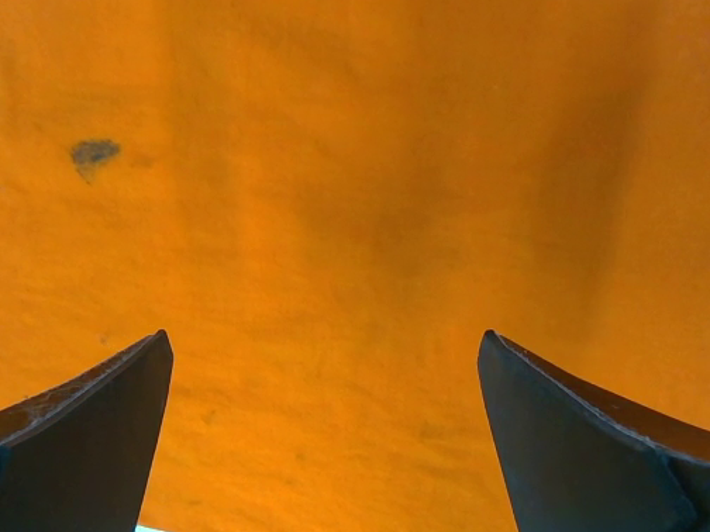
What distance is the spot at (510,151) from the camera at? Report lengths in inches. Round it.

Approximately 7 in.

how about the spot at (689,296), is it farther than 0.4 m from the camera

No

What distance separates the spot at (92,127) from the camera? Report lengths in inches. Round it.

Close to 8 in.

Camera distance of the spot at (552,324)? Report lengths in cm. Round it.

Somewhere near 18 cm.

